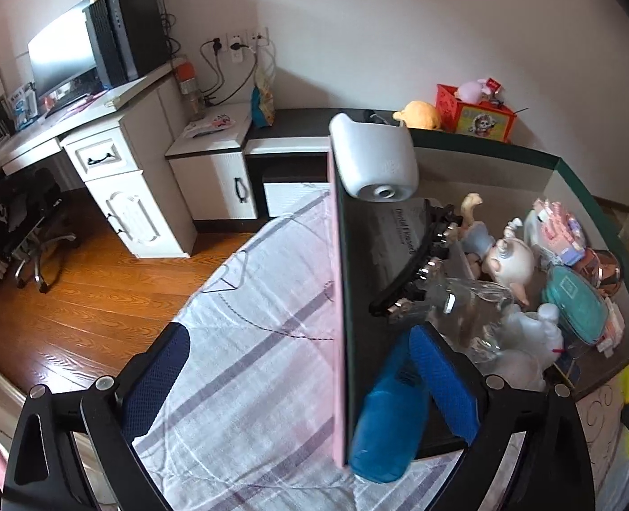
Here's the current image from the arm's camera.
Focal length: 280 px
Q1. what is distance of the surface at (x=125, y=96) to the camera
Give it in centimetres.
A1. 57.0 centimetres

Q2. what is distance of the surface at (x=145, y=253) to the camera
Give it in centimetres.
A2. 106.7 centimetres

Q3. what is distance of the surface at (x=323, y=459) to the camera
Give it in centimetres.
A3. 11.8 centimetres

Q4. what is distance of the surface at (x=338, y=176) to the camera
Give it in centimetres.
A4. 16.9 centimetres

Q5. what is distance of the surface at (x=142, y=279) to the camera
Give it in centimetres.
A5. 103.4 centimetres

Q6. what is distance of the surface at (x=312, y=343) to the camera
Give it in centimetres.
A6. 16.0 centimetres

